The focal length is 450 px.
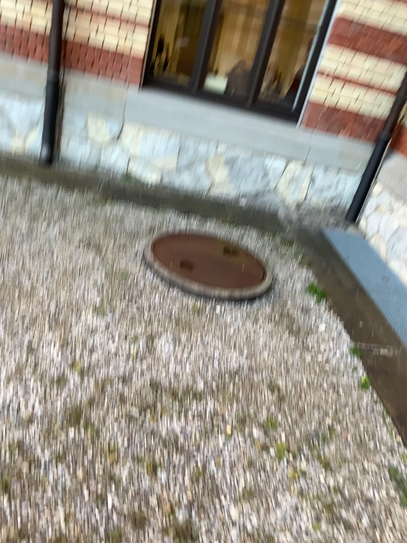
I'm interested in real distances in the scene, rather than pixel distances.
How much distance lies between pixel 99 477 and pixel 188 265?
5.77 ft

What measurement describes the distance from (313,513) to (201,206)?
10.7 feet

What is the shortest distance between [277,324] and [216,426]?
1.05 m

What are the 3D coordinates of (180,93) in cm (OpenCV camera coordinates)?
(-23, -178, 462)

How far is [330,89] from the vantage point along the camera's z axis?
448 centimetres

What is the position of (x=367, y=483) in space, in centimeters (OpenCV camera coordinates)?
(71, 94, 194)

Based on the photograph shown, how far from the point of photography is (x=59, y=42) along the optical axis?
13.3 feet

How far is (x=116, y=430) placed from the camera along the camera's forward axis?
1.88 m

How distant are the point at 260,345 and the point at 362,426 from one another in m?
0.70

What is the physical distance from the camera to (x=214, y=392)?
2.20m

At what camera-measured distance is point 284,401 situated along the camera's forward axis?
227 cm

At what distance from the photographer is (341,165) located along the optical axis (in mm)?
4754

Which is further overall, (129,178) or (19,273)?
(129,178)

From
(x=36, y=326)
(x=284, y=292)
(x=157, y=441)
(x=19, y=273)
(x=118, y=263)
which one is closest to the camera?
(x=157, y=441)

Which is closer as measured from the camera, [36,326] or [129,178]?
[36,326]

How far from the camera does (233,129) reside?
454 cm

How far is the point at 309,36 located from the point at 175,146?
1.75 meters

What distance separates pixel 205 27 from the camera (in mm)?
4371

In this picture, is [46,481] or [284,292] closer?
[46,481]

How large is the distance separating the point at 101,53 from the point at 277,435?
146 inches

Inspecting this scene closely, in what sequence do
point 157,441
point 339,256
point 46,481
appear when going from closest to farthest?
point 46,481 → point 157,441 → point 339,256

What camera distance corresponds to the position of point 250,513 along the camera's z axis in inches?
66.0

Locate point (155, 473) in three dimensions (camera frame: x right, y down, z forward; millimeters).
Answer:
(-187, 806, 1740)
